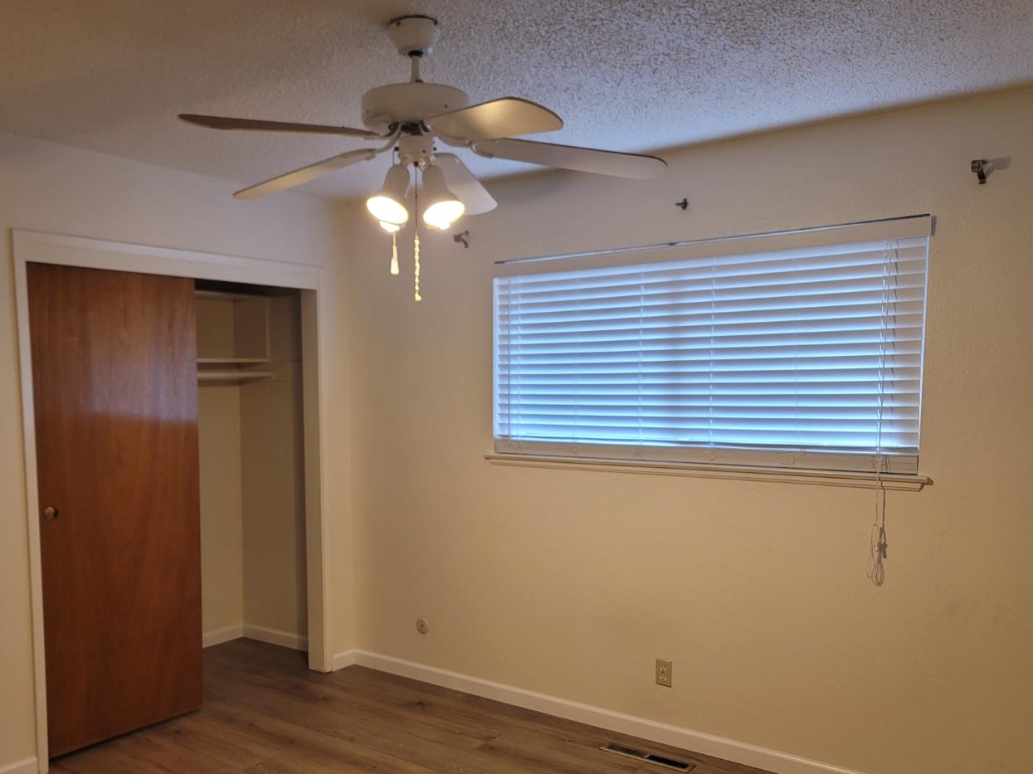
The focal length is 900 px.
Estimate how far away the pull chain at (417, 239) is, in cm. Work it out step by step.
Edges: (417, 175), (417, 302)
Physical size ≈ 33.1 cm
Size in pixels = 302 - 175 = 127 px
Depth = focal length × physical size / size in pixels = 900 × 33.1 / 127 = 234.6 cm
